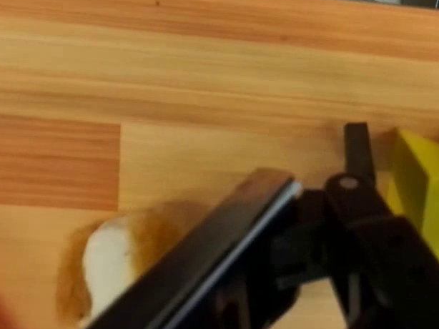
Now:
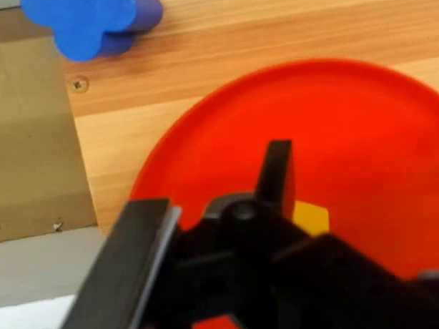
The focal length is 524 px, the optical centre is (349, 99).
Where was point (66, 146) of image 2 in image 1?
out of view
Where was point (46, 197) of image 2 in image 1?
out of view
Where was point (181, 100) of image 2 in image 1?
out of view
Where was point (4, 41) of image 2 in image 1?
out of view
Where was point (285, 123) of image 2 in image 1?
out of view
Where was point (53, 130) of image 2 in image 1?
out of view
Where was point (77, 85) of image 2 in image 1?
out of view
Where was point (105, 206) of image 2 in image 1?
out of view
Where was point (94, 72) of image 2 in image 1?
out of view
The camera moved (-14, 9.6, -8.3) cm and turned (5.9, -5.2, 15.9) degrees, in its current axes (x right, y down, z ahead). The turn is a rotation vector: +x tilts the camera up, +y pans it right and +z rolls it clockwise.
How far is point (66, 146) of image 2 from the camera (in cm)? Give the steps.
Same point in image 1: out of view, so can't triangulate
Estimated depth ≈ 34.3 cm
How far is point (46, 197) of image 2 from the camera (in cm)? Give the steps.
Same point in image 1: out of view, so can't triangulate
Estimated depth ≈ 35.0 cm
